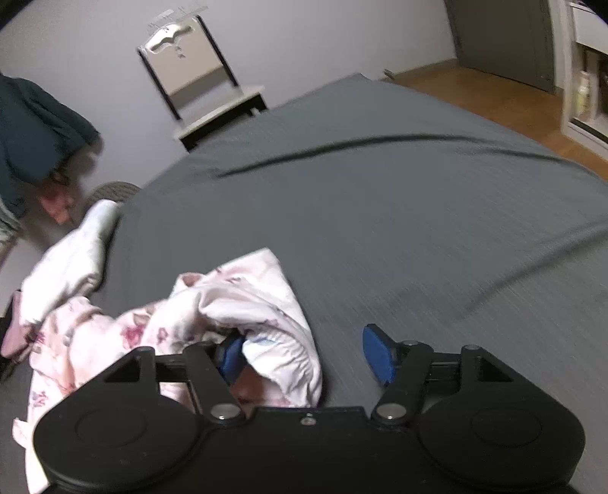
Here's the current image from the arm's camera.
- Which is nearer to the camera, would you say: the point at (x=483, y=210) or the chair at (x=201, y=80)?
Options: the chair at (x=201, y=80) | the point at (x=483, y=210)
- the point at (x=483, y=210)
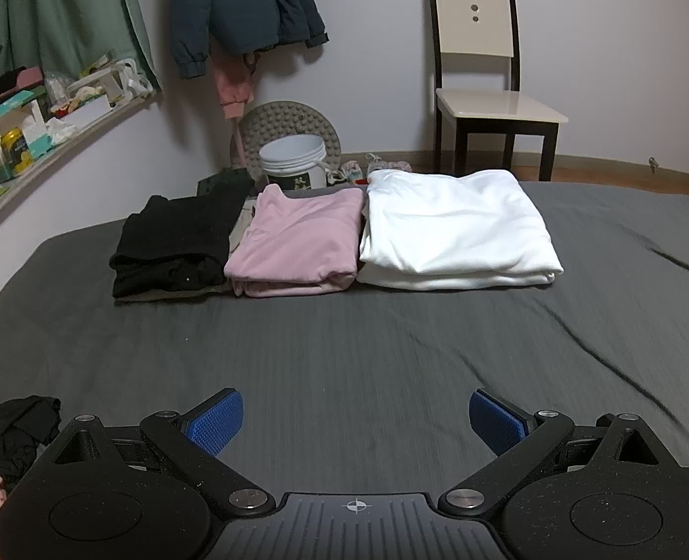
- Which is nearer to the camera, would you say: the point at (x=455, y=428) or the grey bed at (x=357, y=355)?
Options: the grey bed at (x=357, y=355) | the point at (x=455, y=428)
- the point at (x=455, y=428)
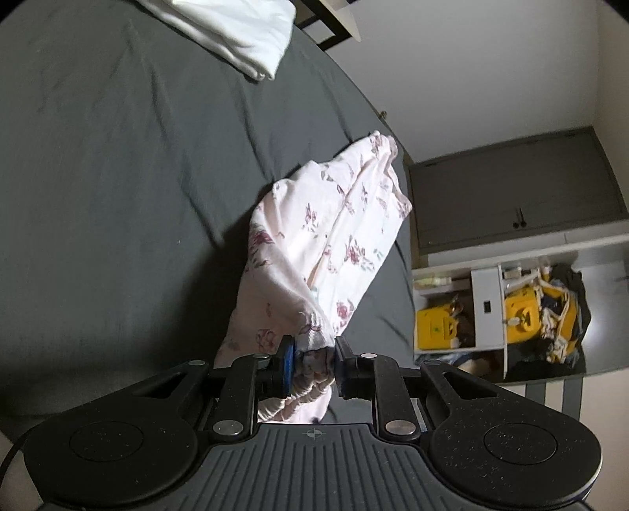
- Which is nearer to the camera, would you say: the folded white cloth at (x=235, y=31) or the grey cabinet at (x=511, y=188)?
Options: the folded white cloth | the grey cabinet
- the folded white cloth
